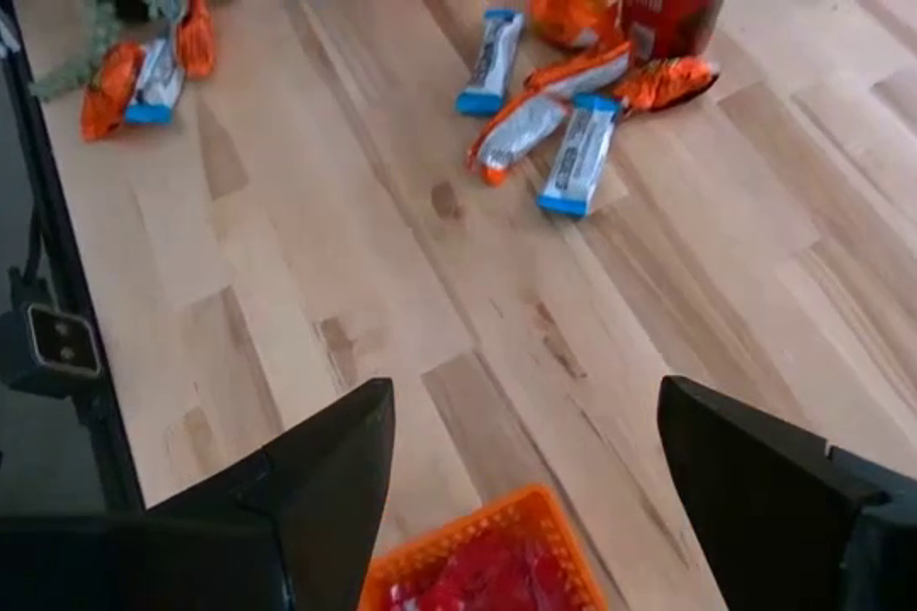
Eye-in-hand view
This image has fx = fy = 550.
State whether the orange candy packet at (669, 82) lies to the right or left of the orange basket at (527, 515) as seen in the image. right
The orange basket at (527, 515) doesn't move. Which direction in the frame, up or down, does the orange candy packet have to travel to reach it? down
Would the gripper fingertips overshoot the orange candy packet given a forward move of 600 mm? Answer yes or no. yes
